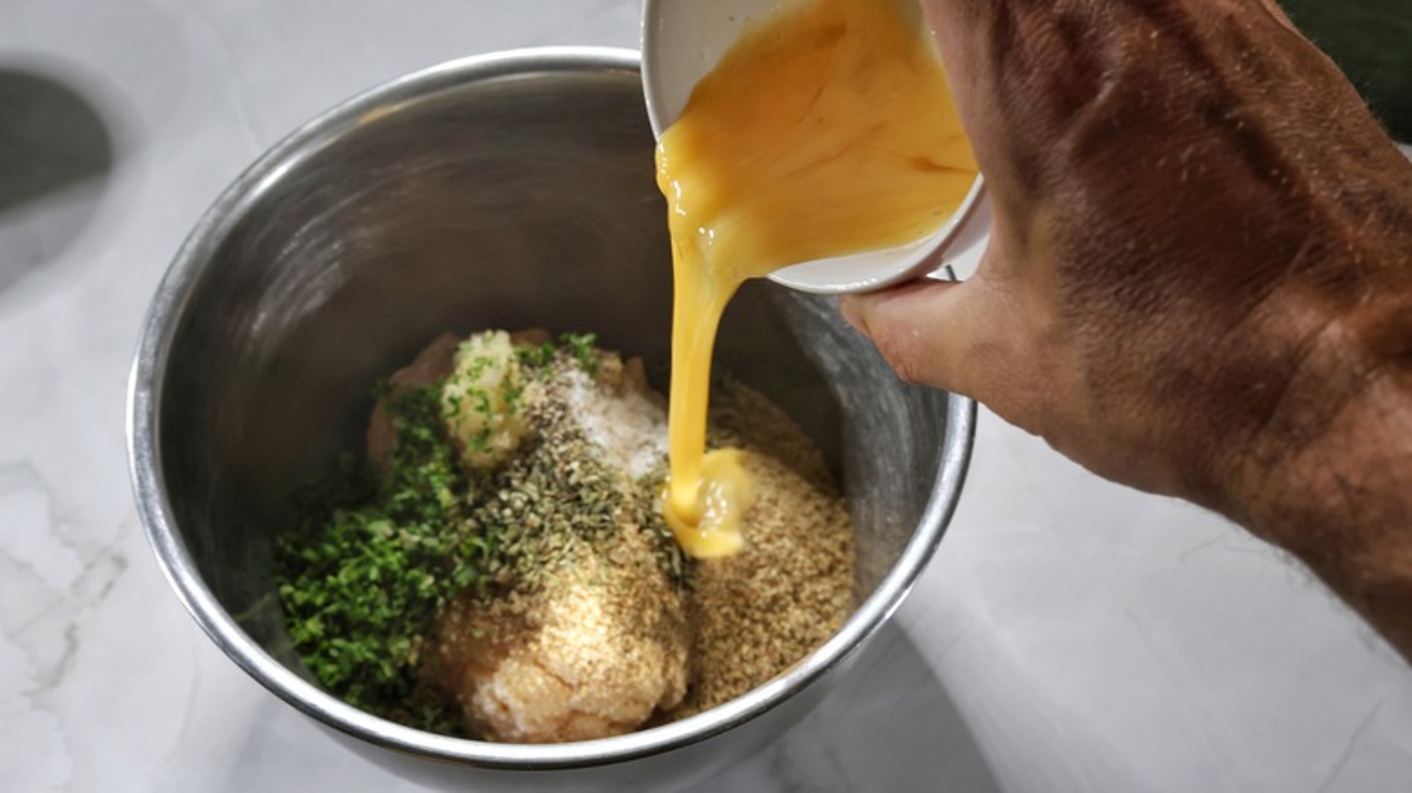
Q: how wide would u say the white powder seen at (618,419) is
A. 22 mm B. 12 mm
A: A. 22 mm
Q: The mixing bowl rim seen at (299,685) and the white powder seen at (618,419): distance?
A. 46 mm B. 86 mm C. 161 mm
A: C. 161 mm
Q: Give the depth of the white powder seen at (618,419) relative to the camera.
A. 258 mm B. 541 mm
A: B. 541 mm
Q: How far away does the mixing bowl rim seen at (299,685) sit from the point where this was shot?
A. 59 mm B. 112 mm C. 405 mm D. 213 mm
A: C. 405 mm
Q: I'm curious how wide the mixing bowl rim seen at (299,685) is.
A. 180 mm B. 109 mm
A: A. 180 mm
